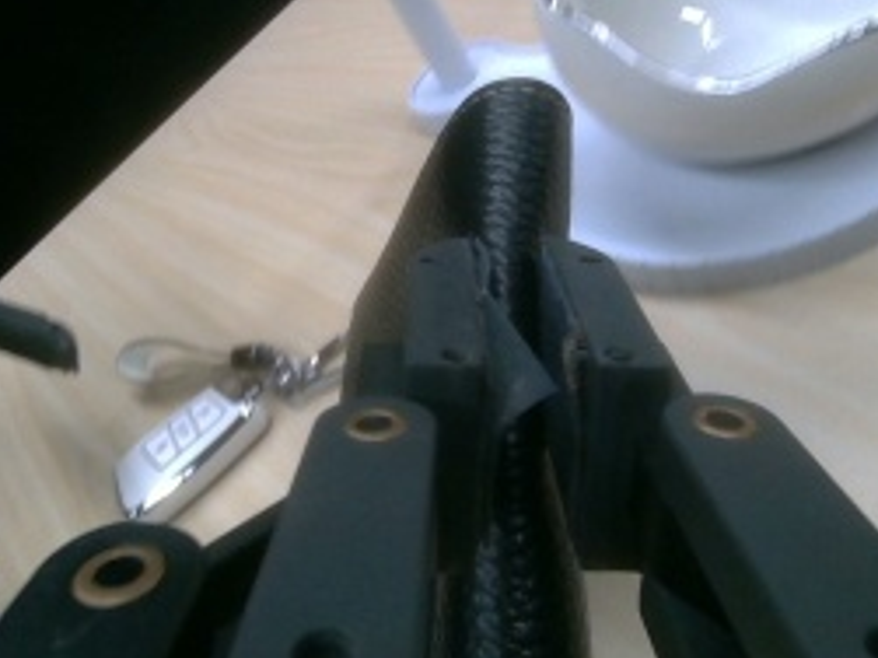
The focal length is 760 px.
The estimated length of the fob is sixty-six millimetres.
